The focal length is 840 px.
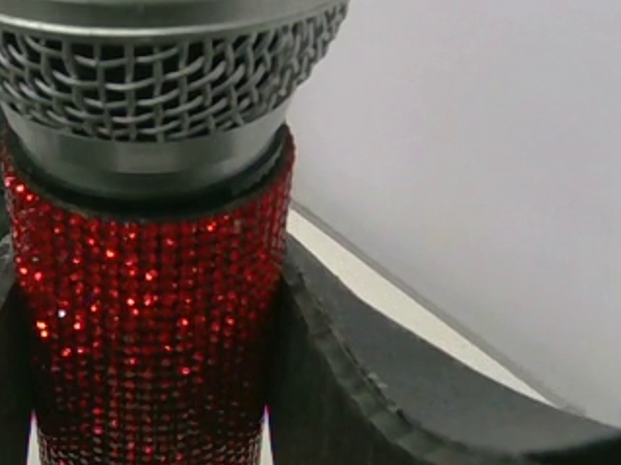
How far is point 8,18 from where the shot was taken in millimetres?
74

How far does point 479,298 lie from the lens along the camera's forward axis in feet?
2.355

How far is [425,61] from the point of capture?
0.691 meters

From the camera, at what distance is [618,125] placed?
568 millimetres

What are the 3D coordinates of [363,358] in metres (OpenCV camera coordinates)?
(0.005, 0.013, 0.093)

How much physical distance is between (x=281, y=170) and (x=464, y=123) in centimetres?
58.7

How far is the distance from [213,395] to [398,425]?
5.1 centimetres

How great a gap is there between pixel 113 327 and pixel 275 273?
2.4 centimetres

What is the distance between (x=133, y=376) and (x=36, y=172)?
3.1 cm

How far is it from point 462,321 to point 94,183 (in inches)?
26.05

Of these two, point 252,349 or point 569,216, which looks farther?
point 569,216

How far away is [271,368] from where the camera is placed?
0.131 m

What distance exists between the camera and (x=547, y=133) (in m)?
0.615

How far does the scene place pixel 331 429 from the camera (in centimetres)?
9.0

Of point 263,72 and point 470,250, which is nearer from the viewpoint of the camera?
point 263,72

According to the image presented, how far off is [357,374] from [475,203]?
24.24 inches

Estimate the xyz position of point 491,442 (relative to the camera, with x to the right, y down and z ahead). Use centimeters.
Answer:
(1.3, 1.5, 6.6)

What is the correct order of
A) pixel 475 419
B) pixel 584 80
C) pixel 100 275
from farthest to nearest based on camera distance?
pixel 584 80
pixel 100 275
pixel 475 419

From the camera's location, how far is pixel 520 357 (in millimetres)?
696

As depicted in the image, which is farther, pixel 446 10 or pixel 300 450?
pixel 446 10

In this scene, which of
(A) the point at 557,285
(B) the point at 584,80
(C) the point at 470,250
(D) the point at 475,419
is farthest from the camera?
(C) the point at 470,250

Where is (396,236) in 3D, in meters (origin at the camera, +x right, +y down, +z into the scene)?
(0.074, 0.002, 0.786)

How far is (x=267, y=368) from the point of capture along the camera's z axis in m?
0.128
